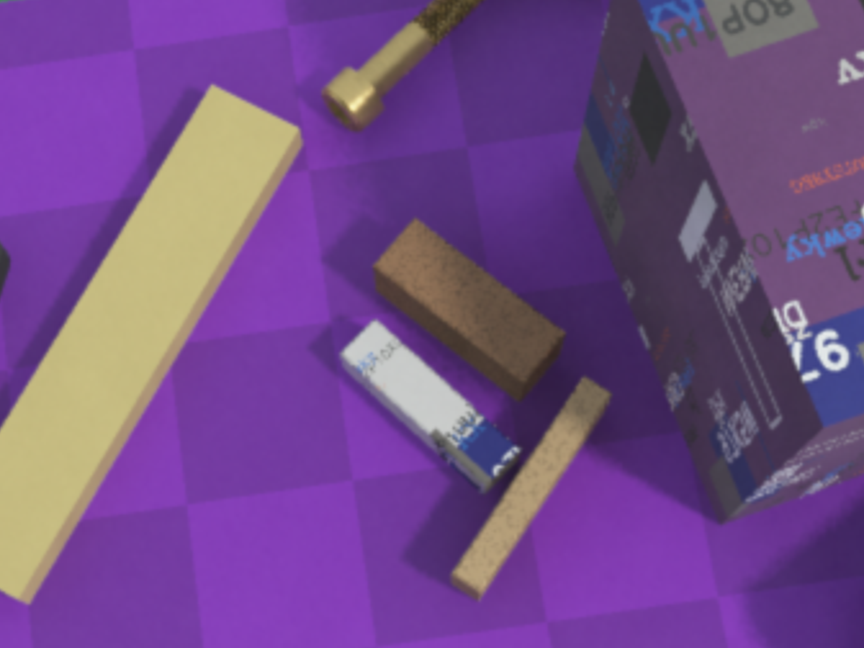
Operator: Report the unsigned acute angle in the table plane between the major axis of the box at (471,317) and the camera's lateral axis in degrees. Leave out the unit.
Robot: 39
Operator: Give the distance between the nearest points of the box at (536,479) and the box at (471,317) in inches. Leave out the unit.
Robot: 0.5
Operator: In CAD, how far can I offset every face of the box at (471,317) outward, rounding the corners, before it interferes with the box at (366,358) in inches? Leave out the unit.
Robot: 0.4
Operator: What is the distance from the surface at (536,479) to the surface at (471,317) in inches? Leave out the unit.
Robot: 2.1
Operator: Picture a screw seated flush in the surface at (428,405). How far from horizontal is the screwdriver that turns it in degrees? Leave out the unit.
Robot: 89
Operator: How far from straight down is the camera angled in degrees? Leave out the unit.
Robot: 18
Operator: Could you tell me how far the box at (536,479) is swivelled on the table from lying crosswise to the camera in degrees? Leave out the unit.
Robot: 56
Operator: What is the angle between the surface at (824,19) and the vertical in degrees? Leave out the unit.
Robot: 90
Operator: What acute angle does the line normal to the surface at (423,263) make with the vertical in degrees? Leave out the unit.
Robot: 0
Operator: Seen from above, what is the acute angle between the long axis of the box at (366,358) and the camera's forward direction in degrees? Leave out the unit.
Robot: 46
